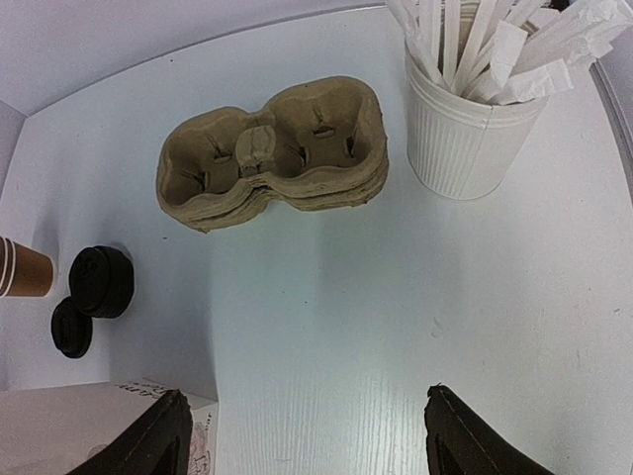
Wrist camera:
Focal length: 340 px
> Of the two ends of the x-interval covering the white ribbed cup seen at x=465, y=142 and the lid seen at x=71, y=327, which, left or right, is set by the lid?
left
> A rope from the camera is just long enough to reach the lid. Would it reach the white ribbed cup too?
yes
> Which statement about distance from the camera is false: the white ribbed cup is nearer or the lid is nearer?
the lid is nearer
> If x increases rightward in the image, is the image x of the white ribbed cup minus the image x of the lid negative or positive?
positive
